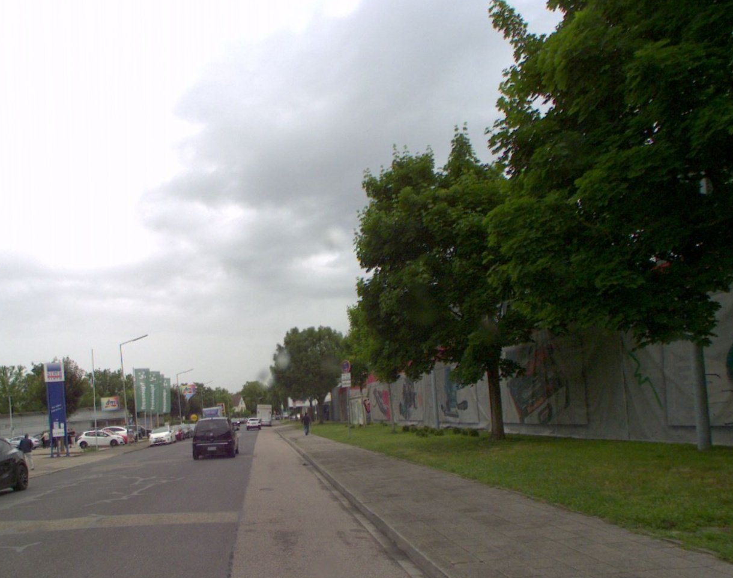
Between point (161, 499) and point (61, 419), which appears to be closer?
point (161, 499)

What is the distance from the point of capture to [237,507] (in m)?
9.00

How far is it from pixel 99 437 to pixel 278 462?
104 feet

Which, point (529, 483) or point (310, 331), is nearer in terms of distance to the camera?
point (529, 483)

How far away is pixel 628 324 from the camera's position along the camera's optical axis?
9.94 m

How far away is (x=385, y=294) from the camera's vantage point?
57.5 ft

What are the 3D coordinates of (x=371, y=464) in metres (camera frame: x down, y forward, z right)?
(4.44, 15.08, 0.12)

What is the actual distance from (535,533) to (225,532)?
3.62m

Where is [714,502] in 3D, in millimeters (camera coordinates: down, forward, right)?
(2349, 7168, 3646)

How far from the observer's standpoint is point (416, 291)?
16.2 meters

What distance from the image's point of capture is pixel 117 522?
25.5 feet

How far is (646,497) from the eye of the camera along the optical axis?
25.4ft

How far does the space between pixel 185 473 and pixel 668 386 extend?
11.8m

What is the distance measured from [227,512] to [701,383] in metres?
9.20

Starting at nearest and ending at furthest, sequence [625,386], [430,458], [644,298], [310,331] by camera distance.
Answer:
[644,298] < [430,458] < [625,386] < [310,331]

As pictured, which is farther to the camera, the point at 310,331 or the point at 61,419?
the point at 310,331

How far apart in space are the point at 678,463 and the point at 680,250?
10.5 ft

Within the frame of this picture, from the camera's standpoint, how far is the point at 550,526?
6.76 metres

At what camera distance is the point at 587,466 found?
10.8 meters

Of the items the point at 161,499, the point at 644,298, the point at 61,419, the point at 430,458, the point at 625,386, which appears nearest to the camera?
the point at 644,298

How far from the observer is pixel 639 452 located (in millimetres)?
12396

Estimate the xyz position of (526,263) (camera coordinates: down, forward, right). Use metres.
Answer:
(-0.28, 9.67, 2.18)

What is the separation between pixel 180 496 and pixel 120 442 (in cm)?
3825
